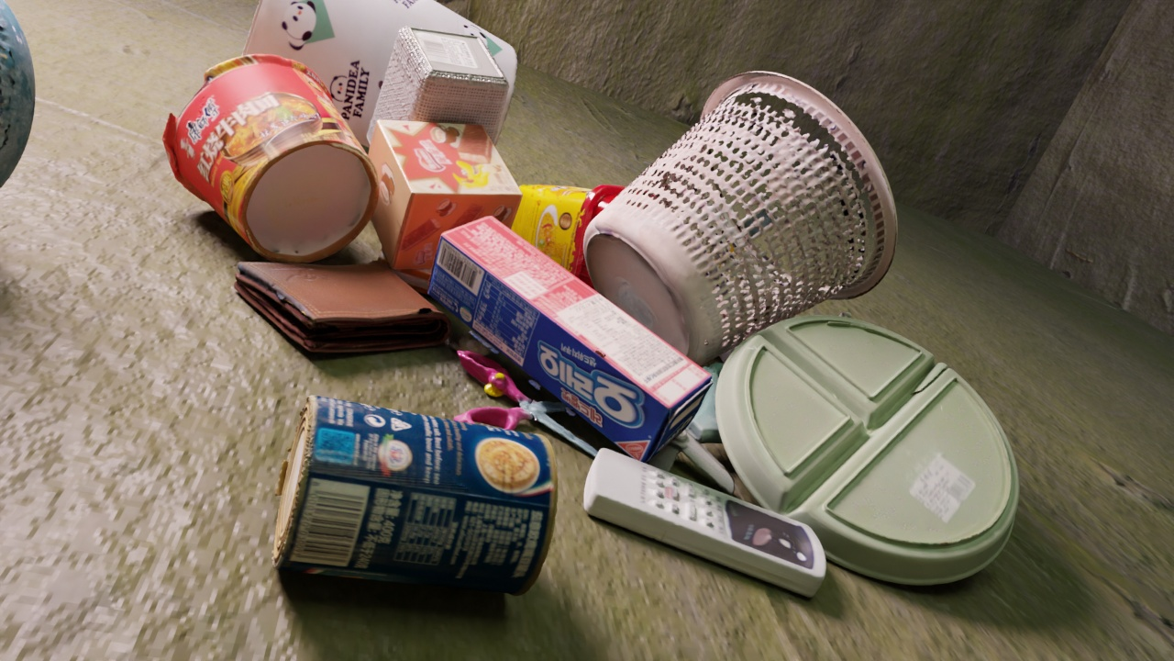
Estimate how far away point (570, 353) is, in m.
0.54
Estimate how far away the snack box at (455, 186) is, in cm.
67.8
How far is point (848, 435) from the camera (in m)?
0.59
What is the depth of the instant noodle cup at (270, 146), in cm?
64.8
